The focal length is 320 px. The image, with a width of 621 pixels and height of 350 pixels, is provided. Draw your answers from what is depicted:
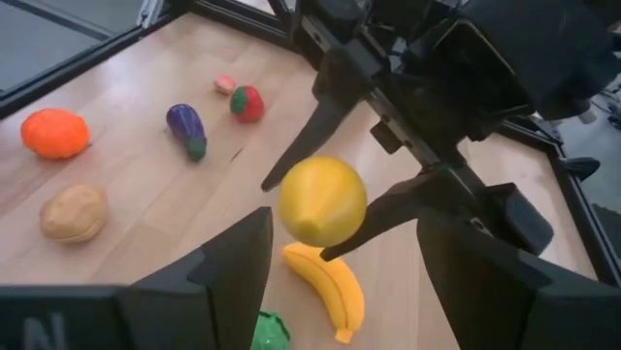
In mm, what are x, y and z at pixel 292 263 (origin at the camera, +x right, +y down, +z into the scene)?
(-15, 83, 289)

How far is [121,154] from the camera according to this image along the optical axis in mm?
335

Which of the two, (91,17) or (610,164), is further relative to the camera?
(610,164)

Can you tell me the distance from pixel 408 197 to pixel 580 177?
1.843 ft

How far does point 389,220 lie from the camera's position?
16.2 centimetres

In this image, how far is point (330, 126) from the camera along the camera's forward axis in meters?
0.165

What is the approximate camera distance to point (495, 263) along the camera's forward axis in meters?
0.067

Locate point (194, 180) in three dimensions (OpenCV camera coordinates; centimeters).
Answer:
(-12.3, 0.8, 33.9)

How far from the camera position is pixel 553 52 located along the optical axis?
113mm

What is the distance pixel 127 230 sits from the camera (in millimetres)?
284

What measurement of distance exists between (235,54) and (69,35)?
1.750m

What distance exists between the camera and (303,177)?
0.466 ft

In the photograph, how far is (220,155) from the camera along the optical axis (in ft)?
1.219

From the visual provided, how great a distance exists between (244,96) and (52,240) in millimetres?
243

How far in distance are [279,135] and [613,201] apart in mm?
2676

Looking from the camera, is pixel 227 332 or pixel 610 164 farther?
pixel 610 164

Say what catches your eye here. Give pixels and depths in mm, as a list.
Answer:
- yellow banana [330, 285]: 274 mm
- lemon [322, 202]: 136 mm

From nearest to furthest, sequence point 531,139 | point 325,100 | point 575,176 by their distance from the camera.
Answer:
point 325,100
point 575,176
point 531,139
